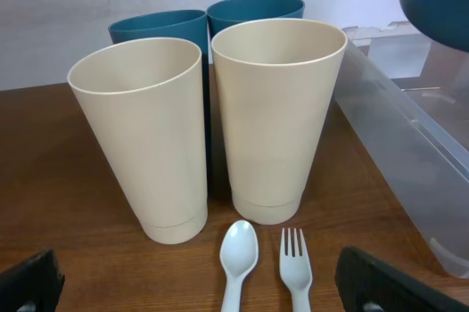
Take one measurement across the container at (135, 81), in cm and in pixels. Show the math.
Real size ≈ 15.8 cm
Edge pixels: (133, 40), (141, 224)
Size in pixels = √((141 − 133)² + (224 − 40)²) = 184 px
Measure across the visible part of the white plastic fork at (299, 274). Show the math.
Real size ≈ 2.5 cm
Edge pixels: (280, 274), (311, 274)
Size in pixels = 311 − 280 = 31 px
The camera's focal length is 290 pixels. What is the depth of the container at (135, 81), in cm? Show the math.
Distance = focal length × real size ÷ size in pixels = 290 × 15.8 ÷ 184 = 24.9 cm
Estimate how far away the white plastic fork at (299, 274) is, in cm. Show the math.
Distance = focal length × real size ÷ size in pixels = 290 × 2.5 ÷ 31 = 23.4 cm
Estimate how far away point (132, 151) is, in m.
0.192
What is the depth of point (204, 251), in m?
0.268
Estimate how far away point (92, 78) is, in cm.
20.9
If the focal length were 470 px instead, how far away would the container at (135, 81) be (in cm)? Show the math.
Distance = focal length × real size ÷ size in pixels = 470 × 15.8 ÷ 184 = 40.4 cm
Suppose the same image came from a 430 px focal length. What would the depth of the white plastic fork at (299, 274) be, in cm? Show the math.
Distance = focal length × real size ÷ size in pixels = 430 × 2.5 ÷ 31 = 34.7 cm
